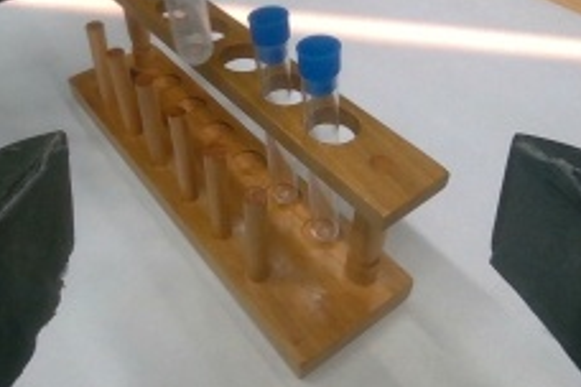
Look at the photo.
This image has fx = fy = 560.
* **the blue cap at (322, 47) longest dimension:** 2.1 centimeters
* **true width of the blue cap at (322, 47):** 1.5 centimeters
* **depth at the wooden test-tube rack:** 24.9 centimeters
